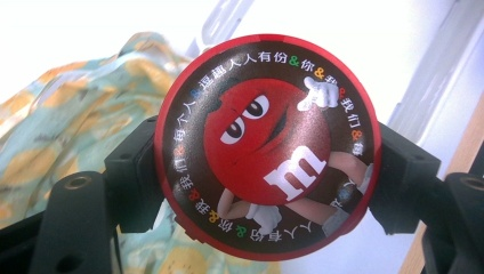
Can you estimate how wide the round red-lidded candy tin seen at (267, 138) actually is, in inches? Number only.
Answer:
2.9
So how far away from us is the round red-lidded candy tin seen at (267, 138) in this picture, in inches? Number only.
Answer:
3.1
